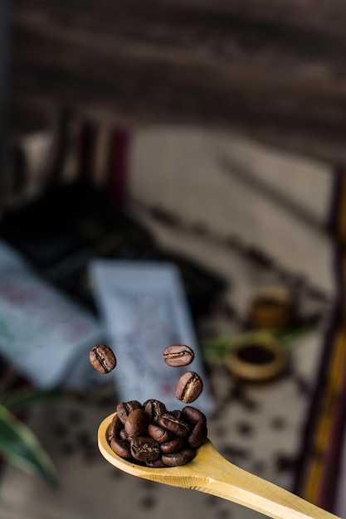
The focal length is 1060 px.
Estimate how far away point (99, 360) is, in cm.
38.8
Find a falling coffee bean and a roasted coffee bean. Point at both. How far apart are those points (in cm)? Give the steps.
Falling coffee bean: at (188, 387), depth ≈ 38.6 cm
Roasted coffee bean: at (178, 458), depth ≈ 37.4 cm
Offset in the image plane ≈ 2.4 cm
Depth offset = 38.6 - 37.4 = 1.2 cm
Distance = sqrt(offset in the image plane^2 + depth offset^2) = sqrt(2.4^2 + 1.2^2) = 2.7 cm
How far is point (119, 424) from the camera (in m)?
0.39
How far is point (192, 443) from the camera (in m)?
0.38
